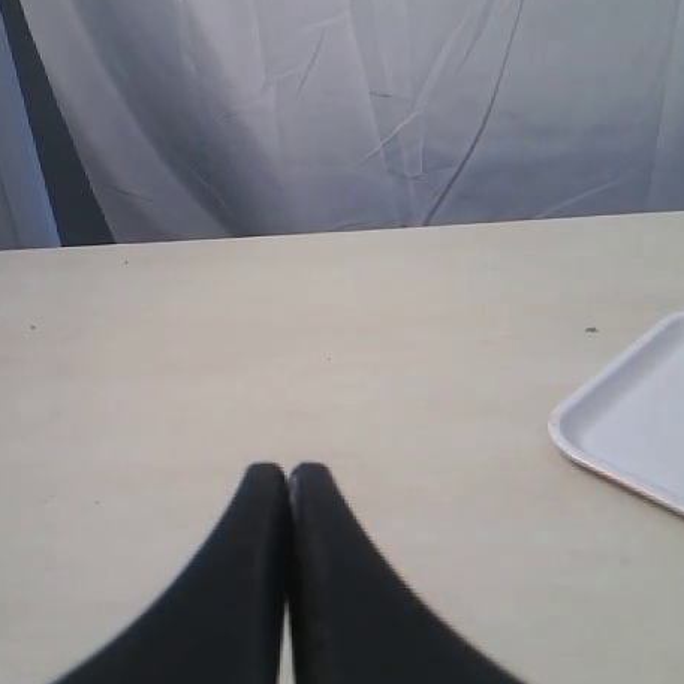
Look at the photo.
Operator: What's the z-distance of the tray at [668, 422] from the camera (inches)? Round it. Digits only.
Robot: 16
